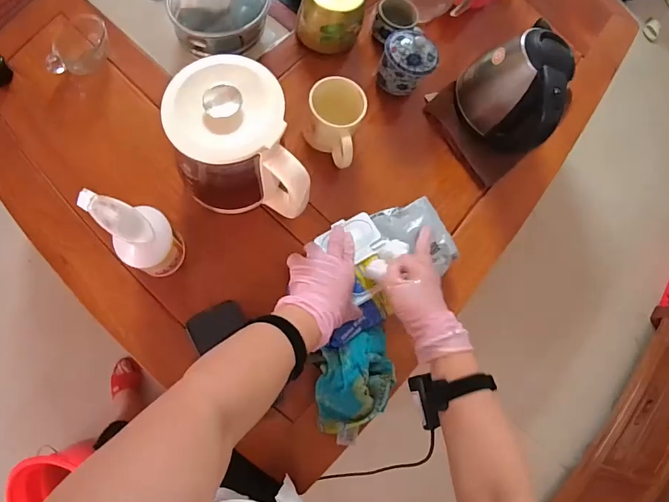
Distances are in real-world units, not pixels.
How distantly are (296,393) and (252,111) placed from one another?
0.40 m

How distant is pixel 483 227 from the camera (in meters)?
0.70

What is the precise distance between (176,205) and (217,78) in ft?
0.80

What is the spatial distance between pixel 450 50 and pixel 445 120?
16.4cm

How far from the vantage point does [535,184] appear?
73.0 centimetres

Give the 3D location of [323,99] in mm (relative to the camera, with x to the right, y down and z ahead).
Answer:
(-16, -207, 587)

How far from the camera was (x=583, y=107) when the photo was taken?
796 millimetres

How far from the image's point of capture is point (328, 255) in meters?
0.58

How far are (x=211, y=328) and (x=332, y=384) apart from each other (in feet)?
0.60

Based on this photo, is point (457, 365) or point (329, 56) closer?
point (457, 365)

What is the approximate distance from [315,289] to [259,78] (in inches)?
9.77

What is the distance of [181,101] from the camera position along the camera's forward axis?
43.0 centimetres

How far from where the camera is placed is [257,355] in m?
0.39

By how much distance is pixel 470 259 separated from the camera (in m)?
0.69

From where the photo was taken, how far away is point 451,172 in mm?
715

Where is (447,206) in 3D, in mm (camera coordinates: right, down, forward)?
(182, -72, 700)

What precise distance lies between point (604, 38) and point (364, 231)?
780mm

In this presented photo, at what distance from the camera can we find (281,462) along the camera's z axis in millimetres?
606

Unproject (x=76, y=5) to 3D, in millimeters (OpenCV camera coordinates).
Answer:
(-475, -444, 622)
